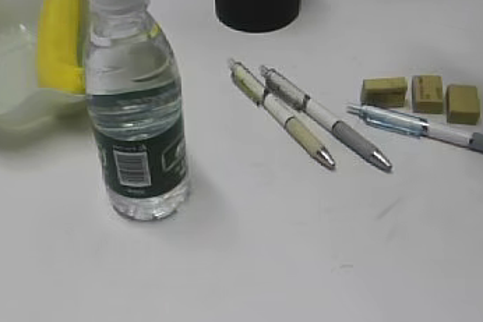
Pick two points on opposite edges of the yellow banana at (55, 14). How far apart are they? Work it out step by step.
Actual size ~ 3.2 cm
Edges: (41, 14), (80, 15)
Size in the image = sqrt((80 - 41)**2 + (15 - 14)**2) = 39 px
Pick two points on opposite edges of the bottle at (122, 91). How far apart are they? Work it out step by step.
Actual size ~ 5.4 cm
Edges: (88, 96), (179, 84)
Size in the image = sqrt((179 - 88)**2 + (96 - 84)**2) = 92 px
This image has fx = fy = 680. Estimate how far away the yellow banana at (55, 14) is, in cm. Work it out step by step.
Distance from the camera = focal length * actual size / size in the image = 680 * 3.2 / 39 = 55.8 cm
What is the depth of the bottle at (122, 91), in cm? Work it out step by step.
Distance from the camera = focal length * actual size / size in the image = 680 * 5.4 / 92 = 39.9 cm
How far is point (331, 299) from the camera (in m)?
0.418
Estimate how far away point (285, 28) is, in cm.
61.7
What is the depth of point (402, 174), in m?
0.486
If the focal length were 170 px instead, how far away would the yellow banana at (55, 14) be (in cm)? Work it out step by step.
Distance from the camera = focal length * actual size / size in the image = 170 * 3.2 / 39 = 13.9 cm
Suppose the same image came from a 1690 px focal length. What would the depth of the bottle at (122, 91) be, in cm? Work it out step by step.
Distance from the camera = focal length * actual size / size in the image = 1690 * 5.4 / 92 = 99.2 cm
